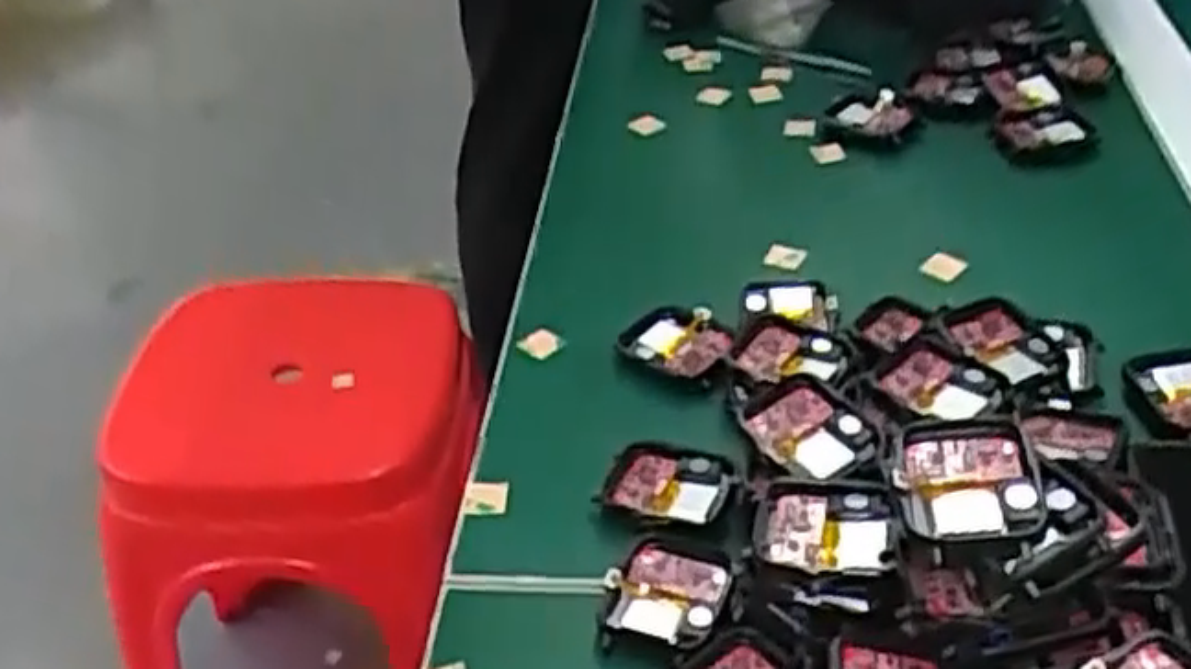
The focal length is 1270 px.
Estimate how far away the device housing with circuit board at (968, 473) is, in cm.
34.5
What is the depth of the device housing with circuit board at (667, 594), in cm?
39.9
